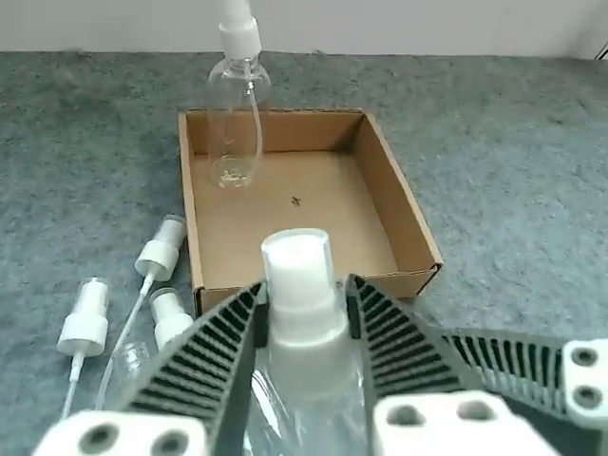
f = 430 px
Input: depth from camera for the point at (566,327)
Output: 11.7 in, roughly.
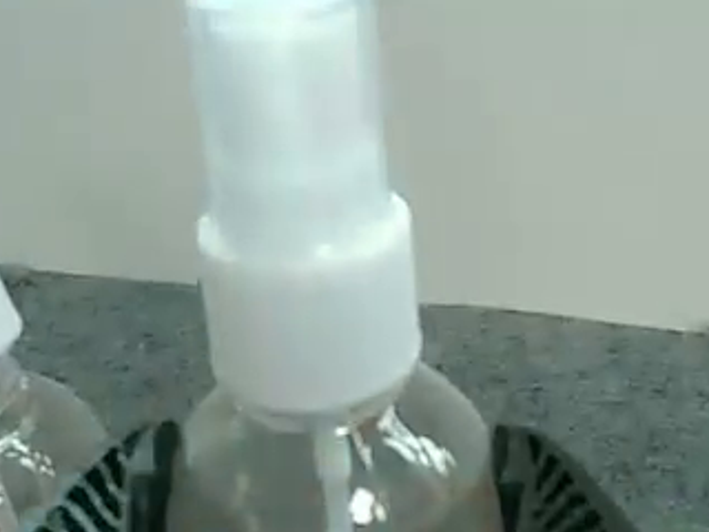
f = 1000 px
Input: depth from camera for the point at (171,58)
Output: 12.2 in, roughly.
